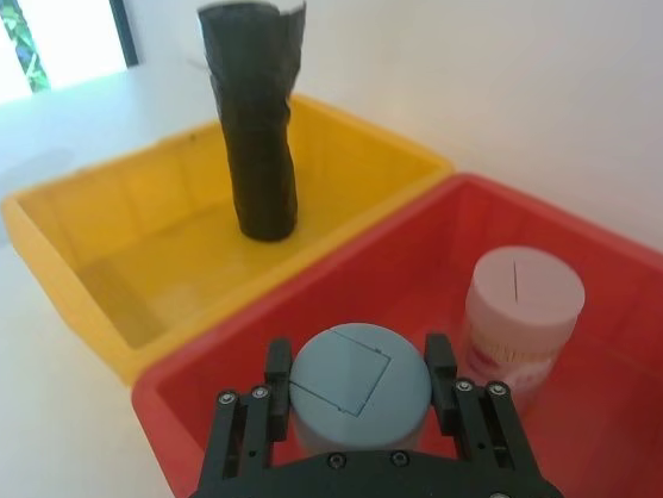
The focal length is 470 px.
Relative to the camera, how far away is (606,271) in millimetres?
259

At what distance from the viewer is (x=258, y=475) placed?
0.107 meters

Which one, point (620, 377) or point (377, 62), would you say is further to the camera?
point (377, 62)

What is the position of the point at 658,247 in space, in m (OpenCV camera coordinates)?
(0.210, -0.001, 0.294)

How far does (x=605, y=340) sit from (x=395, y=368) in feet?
0.642

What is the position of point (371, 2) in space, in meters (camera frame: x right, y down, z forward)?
(0.033, -0.199, 0.375)

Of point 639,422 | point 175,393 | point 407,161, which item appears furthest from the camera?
point 407,161

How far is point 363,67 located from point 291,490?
37.8 centimetres

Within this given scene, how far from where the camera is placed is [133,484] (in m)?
0.231

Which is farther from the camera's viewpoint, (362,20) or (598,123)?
(362,20)

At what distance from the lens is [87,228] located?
1.129 feet

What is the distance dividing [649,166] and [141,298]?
34.6 cm

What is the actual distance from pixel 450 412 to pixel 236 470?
65mm

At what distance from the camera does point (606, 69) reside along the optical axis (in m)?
0.276

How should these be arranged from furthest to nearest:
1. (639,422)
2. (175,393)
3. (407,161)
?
(407,161)
(639,422)
(175,393)

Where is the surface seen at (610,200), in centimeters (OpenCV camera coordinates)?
(18.6, -3.2, 30.7)

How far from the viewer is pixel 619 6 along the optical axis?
0.257 m

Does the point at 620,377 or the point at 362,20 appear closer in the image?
the point at 620,377

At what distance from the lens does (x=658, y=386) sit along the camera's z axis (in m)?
0.265

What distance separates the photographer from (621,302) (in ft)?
0.863

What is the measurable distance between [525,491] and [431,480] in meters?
0.020

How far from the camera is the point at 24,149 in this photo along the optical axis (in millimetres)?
492

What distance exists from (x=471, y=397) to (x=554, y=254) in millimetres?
170
